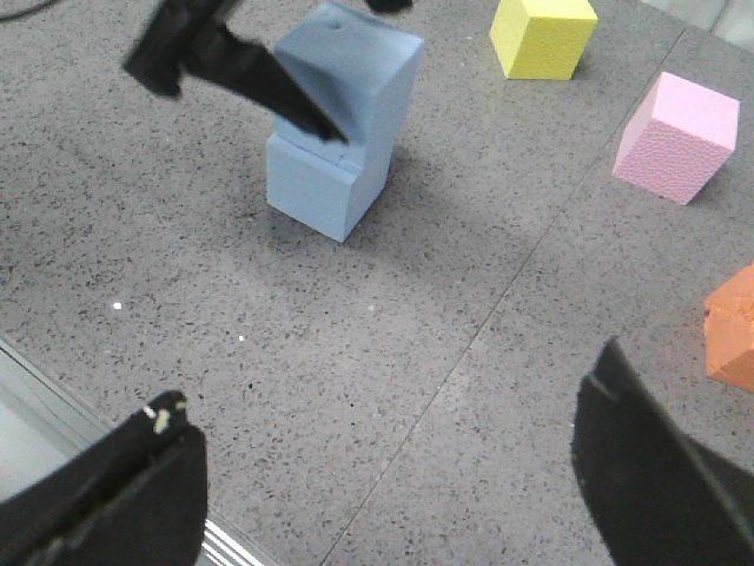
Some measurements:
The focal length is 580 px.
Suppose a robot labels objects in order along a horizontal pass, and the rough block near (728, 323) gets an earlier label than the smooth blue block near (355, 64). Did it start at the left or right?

right

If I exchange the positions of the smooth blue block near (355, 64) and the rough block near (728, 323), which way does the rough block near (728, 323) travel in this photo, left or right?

left

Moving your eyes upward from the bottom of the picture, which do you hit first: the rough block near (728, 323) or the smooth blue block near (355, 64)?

the rough block

